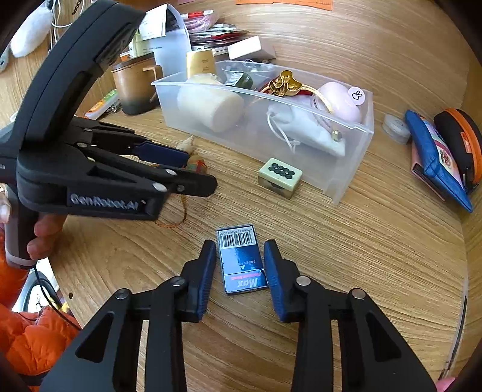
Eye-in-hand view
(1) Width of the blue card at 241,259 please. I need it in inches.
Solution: 1.0 inches
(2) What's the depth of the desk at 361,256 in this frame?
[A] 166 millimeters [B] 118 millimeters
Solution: [B]
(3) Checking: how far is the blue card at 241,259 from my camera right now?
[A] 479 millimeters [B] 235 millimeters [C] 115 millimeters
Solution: [C]
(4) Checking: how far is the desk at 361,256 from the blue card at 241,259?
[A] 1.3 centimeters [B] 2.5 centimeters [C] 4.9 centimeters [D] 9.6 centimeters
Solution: [D]
